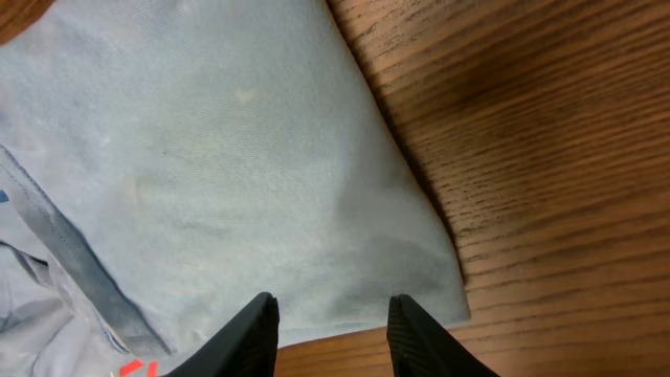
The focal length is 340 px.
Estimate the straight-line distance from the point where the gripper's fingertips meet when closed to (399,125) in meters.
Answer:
0.08

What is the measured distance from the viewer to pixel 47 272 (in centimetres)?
24.9

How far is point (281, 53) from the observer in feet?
0.44

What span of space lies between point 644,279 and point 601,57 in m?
0.09

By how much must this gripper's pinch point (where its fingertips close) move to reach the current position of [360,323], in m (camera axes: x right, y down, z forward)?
(0.016, 0.039, 0.089)

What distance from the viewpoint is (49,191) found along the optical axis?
209 millimetres

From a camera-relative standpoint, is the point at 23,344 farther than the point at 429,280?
Yes

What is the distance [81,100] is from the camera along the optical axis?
0.17 metres

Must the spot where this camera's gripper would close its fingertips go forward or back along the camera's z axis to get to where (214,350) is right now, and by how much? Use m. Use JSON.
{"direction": "back", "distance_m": 0.033}

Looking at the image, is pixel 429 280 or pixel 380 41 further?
pixel 429 280

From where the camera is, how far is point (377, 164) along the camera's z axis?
0.14 meters

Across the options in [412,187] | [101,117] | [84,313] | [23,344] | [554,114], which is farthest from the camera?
[23,344]

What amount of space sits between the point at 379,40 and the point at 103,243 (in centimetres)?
21.0

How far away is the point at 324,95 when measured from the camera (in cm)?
13.7

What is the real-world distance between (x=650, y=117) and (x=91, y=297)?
313mm

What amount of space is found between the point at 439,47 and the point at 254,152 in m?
0.09

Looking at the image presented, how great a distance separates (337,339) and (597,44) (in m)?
0.18

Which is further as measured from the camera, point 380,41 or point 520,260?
point 520,260

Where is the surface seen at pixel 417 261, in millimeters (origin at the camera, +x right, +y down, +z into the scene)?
(40, 35, 158)

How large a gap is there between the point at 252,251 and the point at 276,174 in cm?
5.2

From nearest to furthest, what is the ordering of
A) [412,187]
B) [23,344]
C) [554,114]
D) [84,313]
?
[554,114], [412,187], [84,313], [23,344]

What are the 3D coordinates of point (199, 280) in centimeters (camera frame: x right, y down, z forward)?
(-8.0, 5.7, 20.6)

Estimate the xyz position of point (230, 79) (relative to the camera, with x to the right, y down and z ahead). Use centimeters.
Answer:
(-4.3, -4.6, 14.4)

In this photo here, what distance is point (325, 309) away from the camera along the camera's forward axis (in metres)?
0.19

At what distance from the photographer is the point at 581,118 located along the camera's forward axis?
11.6 cm

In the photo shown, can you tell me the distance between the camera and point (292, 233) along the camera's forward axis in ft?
0.56

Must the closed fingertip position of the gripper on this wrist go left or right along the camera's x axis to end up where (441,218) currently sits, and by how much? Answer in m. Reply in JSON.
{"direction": "right", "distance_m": 0.047}
